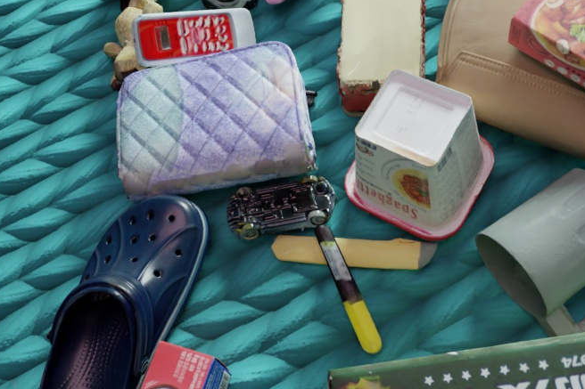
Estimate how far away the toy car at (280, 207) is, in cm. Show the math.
Edge pixels: (226, 215), (335, 197)
Actual span parallel to the image plane ≈ 10.5 cm
Span in the image = √((335 − 226)² + (215 − 197)²) = 110 px
Focal length ≈ 820 px
Depth = focal length × actual span ÷ span in the image = 820 × 10.5 ÷ 110 = 78.3 cm
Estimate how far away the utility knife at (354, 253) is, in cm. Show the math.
Edge pixels: (271, 249), (433, 255)
Actual span parallel to the image plane ≈ 14.9 cm
Span in the image = √((433 − 271)² + (255 − 249)²) = 162 px
Depth = focal length × actual span ÷ span in the image = 820 × 14.9 ÷ 162 = 75.4 cm
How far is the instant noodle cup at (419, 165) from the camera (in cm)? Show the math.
Edge pixels: (457, 90), (389, 222)
Actual span parallel to the image plane ≈ 13.2 cm
Span in the image = √((457 − 389)² + (222 − 90)²) = 148 px
Depth = focal length × actual span ÷ span in the image = 820 × 13.2 ÷ 148 = 73.1 cm
